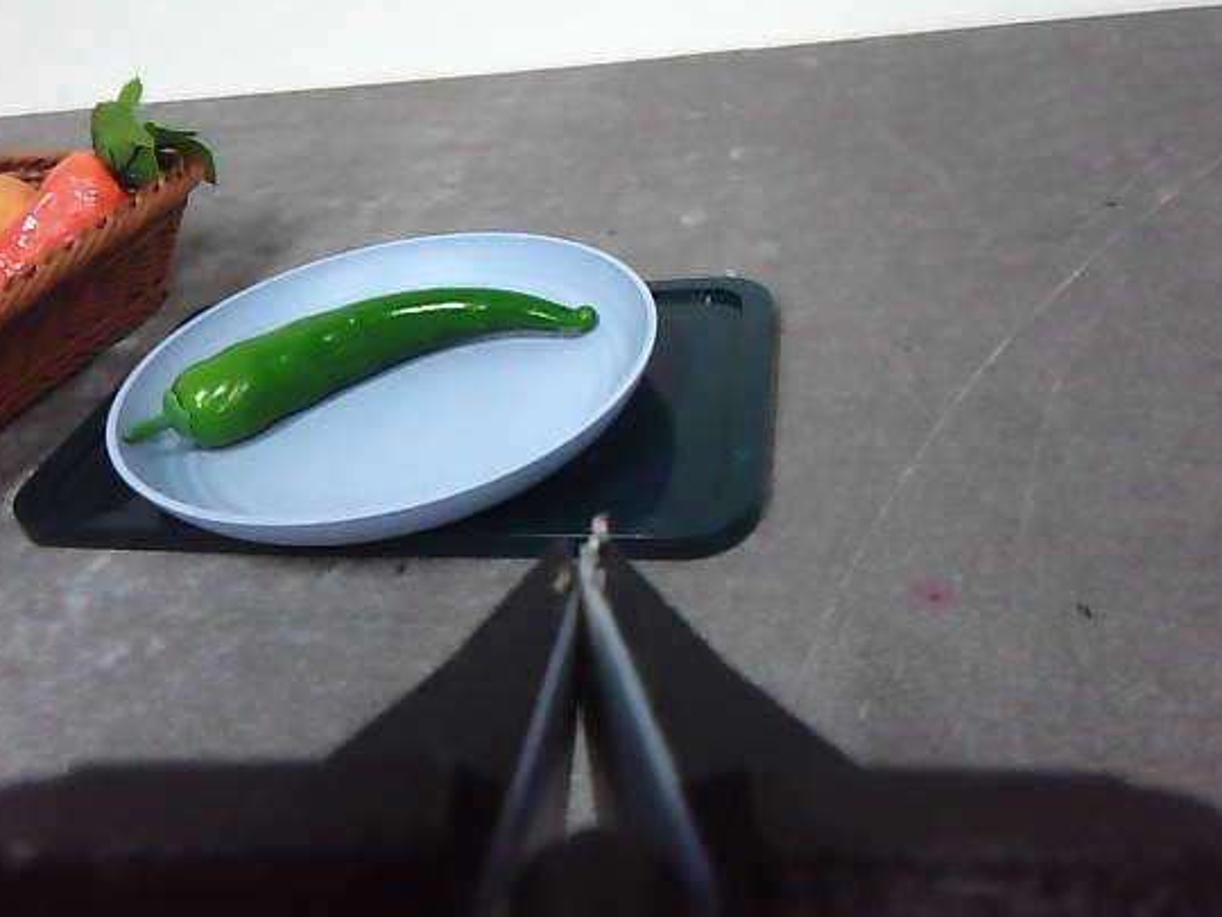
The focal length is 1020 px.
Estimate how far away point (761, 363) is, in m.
0.38
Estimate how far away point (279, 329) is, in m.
0.39
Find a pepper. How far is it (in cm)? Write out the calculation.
Pixel: (288, 367)
Edges: (150, 417), (534, 296)
Span in pixels = sqrt((534 - 150)**2 + (417 - 296)**2) = 403 px
Physical span ~ 15.0 cm
Depth = focal length * physical span / span in pixels = 1020 * 15.0 / 403 = 38.0 cm
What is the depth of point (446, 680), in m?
0.09
